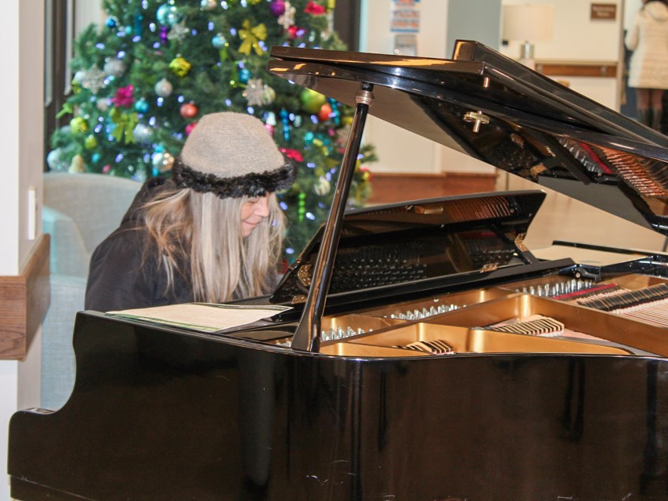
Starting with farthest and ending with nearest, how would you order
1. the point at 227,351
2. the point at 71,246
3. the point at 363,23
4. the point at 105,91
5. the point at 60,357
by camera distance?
the point at 363,23 > the point at 105,91 > the point at 71,246 > the point at 60,357 > the point at 227,351

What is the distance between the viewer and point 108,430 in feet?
5.52

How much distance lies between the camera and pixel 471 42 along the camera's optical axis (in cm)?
142

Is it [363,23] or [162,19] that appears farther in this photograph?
[363,23]

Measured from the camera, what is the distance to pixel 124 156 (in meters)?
4.57

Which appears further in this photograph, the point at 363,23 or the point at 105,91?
the point at 363,23

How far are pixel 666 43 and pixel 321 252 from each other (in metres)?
8.25

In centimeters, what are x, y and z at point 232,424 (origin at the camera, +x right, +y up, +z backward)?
(-17, -29, -156)

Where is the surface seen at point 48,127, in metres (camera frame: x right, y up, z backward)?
(-1.86, 0.80, -6.00)

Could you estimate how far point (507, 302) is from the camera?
7.27 ft

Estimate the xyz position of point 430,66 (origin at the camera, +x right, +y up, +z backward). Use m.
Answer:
(0.15, 0.29, -1.48)

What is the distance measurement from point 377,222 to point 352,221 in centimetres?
8

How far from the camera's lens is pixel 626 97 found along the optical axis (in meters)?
9.80

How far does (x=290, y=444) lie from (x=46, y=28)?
4.52m

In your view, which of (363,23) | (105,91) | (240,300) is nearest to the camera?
(240,300)

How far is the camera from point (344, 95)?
176 centimetres

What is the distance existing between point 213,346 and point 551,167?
0.95 metres

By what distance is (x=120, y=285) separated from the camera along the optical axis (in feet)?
7.68

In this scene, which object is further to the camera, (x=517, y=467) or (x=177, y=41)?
(x=177, y=41)

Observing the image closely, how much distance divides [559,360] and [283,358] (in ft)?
1.57

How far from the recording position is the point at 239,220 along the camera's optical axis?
2358 millimetres

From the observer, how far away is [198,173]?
2.30 metres

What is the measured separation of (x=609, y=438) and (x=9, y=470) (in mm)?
1158
